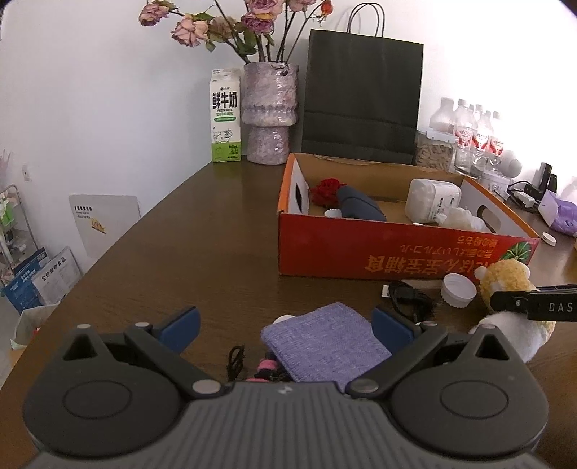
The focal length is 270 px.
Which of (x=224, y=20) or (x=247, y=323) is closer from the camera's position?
(x=247, y=323)

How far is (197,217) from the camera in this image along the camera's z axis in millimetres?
383

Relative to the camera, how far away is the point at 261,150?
595mm

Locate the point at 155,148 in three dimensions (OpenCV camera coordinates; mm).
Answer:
(-409, -291, 735)

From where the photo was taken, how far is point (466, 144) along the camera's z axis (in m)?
0.54

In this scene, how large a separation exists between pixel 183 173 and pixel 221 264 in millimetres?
587

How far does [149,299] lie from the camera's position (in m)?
0.24

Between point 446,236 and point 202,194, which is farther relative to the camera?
point 202,194

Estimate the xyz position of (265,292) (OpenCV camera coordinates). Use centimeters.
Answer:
(-2.0, 4.9, 25.6)

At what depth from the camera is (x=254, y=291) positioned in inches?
10.06

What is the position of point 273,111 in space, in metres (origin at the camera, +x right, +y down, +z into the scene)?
(-0.028, -0.280, 0.532)

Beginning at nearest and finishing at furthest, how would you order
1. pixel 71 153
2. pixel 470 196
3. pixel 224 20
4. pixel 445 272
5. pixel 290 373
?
pixel 290 373 < pixel 445 272 < pixel 470 196 < pixel 224 20 < pixel 71 153

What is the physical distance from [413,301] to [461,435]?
0.21m

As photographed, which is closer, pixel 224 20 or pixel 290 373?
pixel 290 373

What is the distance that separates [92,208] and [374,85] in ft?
3.54

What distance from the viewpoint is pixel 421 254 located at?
0.24 m

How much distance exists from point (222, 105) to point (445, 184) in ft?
1.63

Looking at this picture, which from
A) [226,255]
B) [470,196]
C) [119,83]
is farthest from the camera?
[119,83]

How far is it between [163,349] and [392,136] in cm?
59.1

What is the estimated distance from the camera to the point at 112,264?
10.96 inches

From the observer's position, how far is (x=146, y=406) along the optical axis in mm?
46

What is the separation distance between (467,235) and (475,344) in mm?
203

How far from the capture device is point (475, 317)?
0.720 feet
